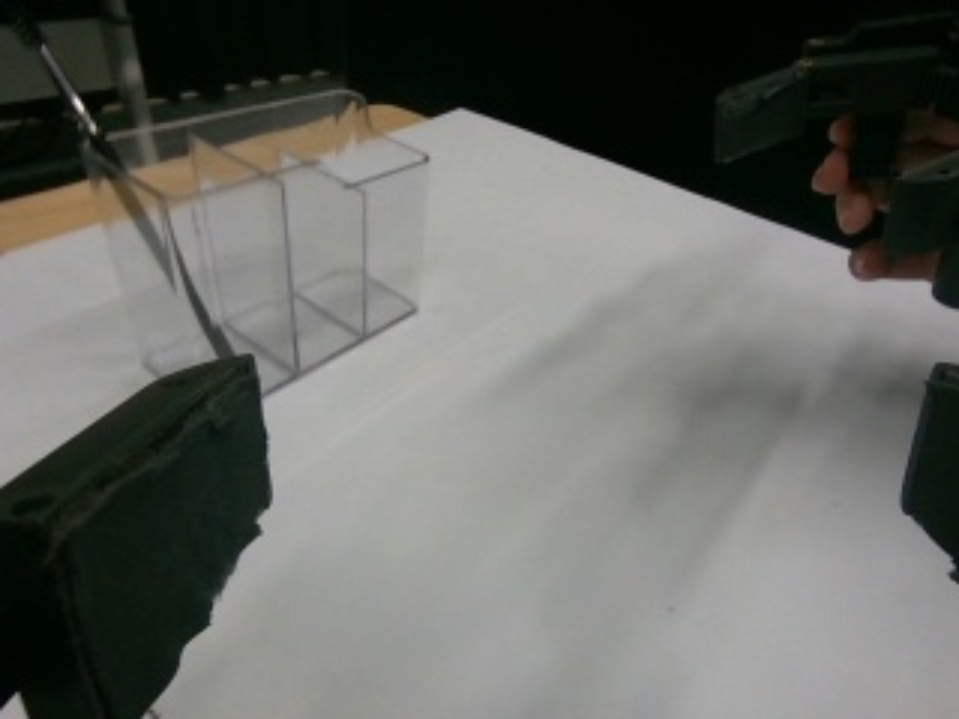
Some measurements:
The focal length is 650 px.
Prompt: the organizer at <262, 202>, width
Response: 132 mm

